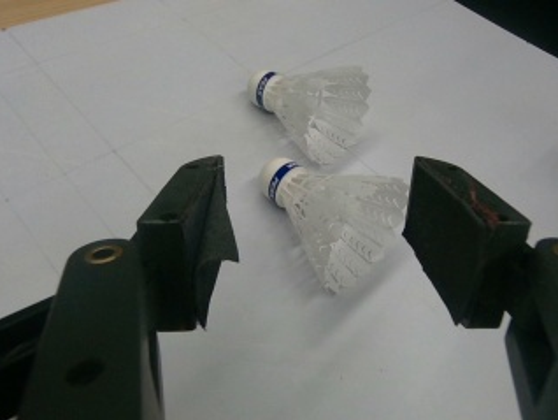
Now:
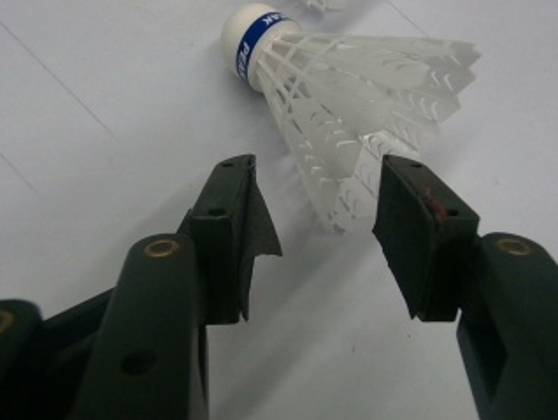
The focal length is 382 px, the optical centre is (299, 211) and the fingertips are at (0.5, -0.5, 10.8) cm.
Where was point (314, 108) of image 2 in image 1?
[318, 210]
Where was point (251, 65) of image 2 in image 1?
[278, 190]
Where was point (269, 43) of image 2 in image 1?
[290, 177]
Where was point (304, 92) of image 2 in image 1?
[311, 203]
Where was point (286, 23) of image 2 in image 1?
[300, 168]
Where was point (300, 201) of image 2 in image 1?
[305, 274]
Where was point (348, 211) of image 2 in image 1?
[336, 282]
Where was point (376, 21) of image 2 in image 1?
[353, 170]
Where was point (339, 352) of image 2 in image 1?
[329, 379]
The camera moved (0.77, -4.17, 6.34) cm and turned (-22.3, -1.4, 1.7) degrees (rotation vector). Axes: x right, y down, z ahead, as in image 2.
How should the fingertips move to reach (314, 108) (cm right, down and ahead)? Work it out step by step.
Same point in image 1: (318, 210)
Lens distortion: small
Corrected for the turn = (318, 210) rotated by (22.3, 1.4, -1.7) degrees = (327, 52)
Disparity in y = 52 - 108 = -56 px
Pixels from centre = 52 - 211 = -159 px
Depth = (focal length * move down - pixels from centre * move ahead) / disparity = (382 * (-4.17) - (-159) * 6.34) / (-56) = (-1592.94 - (-1008.06)) / (-56) = -584.88 / (-56) = 10.4 cm
Right of the camera = (x - centre x) * depth / focal length = (314 - 299) * 10.4 / 382 = 0.4 cm
Down from the camera = (y - centre y) * depth / focal length = (108 - 211) * 10.4 / 382 = -2.8 cm
From the fingertips = (right, down, depth) - fingertips = (0.4, -2.8, 10.4) - (0.5, -0.5, 10.8) = (-0.1, -2.3, -0.4) cm
Between the fingers? no
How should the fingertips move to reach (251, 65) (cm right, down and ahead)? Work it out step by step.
Same point in image 1: (278, 190)
Lens distortion: small
Corrected for the turn = (278, 190) rotated by (22.3, 1.4, -1.7) degrees = (283, 30)
Disparity in y = 30 - 65 = -35 px
Pixels from centre = 30 - 211 = -181 px
Depth = (focal length * move down - pixels from centre * move ahead) / disparity = (382 * (-4.17) - (-181) * 6.34) / (-35) = (-1592.94 - (-1147.54)) / (-35) = -445.4 / (-35) = 12.7 cm
Right of the camera = (x - centre x) * depth / focal length = (251 - 299) * 12.7 / 382 = -1.6 cm
Down from the camera = (y - centre y) * depth / focal length = (65 - 211) * 12.7 / 382 = -4.9 cm
From the fingertips = (right, down, depth) - fingertips = (-1.6, -4.9, 12.7) - (0.5, -0.5, 10.8) = (-2.1, -4.4, 1.9) cm
Between the fingers? no
